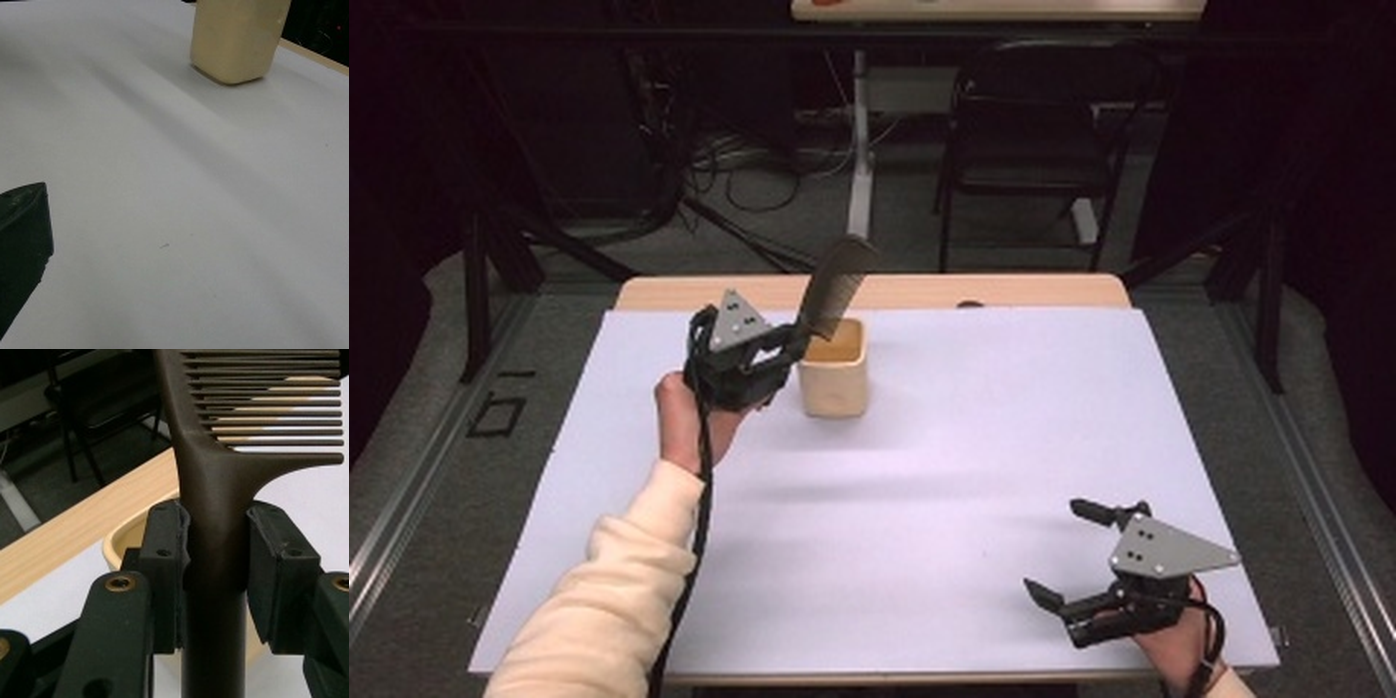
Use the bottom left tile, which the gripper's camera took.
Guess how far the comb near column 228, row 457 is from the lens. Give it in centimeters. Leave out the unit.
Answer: 9.5
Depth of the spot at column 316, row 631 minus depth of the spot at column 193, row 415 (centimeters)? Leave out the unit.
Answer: -2.7
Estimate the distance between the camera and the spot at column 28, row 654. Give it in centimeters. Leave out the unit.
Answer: 6.2
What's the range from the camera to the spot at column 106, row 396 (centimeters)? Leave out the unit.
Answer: 112.5
